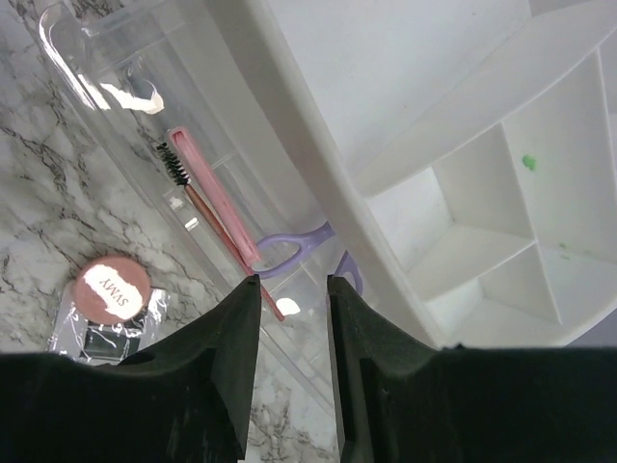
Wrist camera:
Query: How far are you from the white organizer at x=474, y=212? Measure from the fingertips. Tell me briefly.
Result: The distance from the fingertips to the white organizer at x=474, y=212 is 3.9 in.
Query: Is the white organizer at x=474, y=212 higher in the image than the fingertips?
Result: Yes.
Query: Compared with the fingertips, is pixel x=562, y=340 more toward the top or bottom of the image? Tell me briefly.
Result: Pixel x=562, y=340 is closer to the bottom edge than the fingertips.
